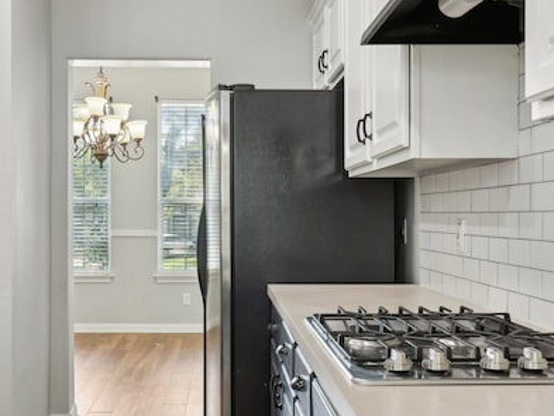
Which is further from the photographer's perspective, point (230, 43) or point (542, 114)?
point (230, 43)

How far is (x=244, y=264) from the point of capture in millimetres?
2970

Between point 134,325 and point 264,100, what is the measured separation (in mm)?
4306

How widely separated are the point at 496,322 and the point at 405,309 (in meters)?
0.33

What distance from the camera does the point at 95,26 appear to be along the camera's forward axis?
12.7ft

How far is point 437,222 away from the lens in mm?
2820

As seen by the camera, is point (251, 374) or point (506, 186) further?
point (251, 374)

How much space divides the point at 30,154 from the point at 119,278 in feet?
11.4

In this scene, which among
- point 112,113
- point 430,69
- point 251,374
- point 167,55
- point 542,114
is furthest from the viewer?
point 112,113

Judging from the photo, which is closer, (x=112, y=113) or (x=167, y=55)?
(x=167, y=55)

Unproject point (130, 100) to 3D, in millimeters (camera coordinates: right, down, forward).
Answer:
(-1447, -1057, 6813)

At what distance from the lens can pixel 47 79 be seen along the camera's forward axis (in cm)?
378

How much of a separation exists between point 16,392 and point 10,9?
1769 millimetres

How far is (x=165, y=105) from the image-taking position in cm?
682

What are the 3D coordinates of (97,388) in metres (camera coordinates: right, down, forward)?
(-1.23, 1.25, 4.71)

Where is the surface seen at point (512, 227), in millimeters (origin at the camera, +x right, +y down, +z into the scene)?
(692, 59, 2115)

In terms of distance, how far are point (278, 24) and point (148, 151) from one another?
10.4 feet

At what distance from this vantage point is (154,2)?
393cm

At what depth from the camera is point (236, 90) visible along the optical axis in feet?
9.82

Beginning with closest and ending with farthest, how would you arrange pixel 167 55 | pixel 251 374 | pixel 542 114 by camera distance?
pixel 542 114, pixel 251 374, pixel 167 55

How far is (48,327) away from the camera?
12.4ft

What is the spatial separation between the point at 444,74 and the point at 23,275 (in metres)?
2.20

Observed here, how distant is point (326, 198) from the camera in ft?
9.98
